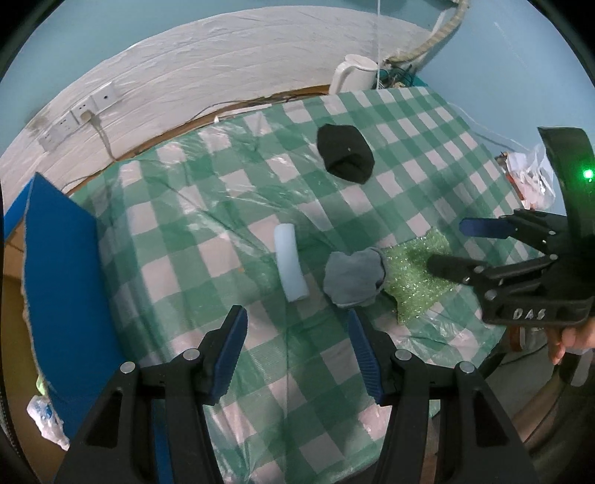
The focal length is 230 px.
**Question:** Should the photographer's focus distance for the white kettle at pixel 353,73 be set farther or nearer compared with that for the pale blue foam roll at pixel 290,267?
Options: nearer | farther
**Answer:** farther

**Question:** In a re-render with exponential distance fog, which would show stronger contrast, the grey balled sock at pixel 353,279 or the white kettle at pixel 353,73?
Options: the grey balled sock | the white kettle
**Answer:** the grey balled sock

